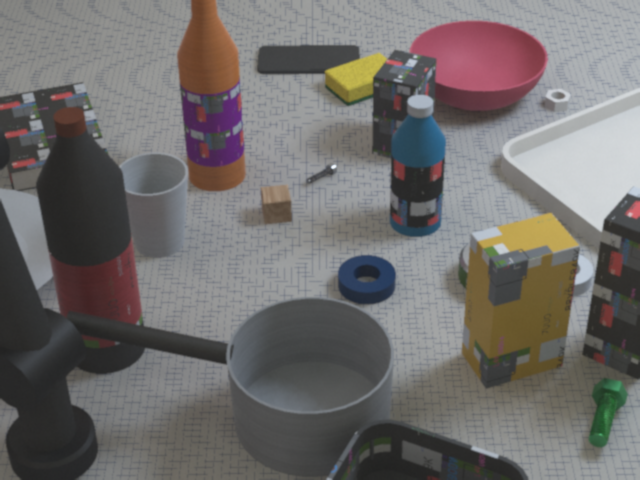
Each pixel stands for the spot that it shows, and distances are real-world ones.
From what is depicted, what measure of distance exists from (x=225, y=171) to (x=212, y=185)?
27 millimetres

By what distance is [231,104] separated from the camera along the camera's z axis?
158.2 centimetres

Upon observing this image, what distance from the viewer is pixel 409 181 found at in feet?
4.992

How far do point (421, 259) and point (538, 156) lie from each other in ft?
0.888

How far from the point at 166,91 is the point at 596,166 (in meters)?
0.627

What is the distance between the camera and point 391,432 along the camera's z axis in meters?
1.241

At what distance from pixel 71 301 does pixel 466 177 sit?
58.6 centimetres

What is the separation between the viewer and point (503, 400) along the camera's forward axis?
135.3 cm

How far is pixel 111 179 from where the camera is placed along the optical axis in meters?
1.263

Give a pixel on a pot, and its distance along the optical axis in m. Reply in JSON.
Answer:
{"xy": [288, 374], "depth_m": 1.383}

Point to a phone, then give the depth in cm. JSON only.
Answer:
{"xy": [304, 58], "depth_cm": 189.7}

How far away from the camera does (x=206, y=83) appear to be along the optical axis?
1.549m

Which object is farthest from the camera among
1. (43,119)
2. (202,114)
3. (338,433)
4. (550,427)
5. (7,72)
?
(7,72)

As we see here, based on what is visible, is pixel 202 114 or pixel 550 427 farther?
pixel 202 114

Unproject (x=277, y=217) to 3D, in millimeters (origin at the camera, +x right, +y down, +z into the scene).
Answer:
(-54, -28, 1592)

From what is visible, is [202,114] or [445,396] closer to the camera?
[445,396]

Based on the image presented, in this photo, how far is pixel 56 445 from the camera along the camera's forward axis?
4.128 feet

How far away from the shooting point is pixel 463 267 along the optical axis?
1478mm

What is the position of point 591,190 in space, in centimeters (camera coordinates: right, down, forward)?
(35.2, -6.4, 163.8)
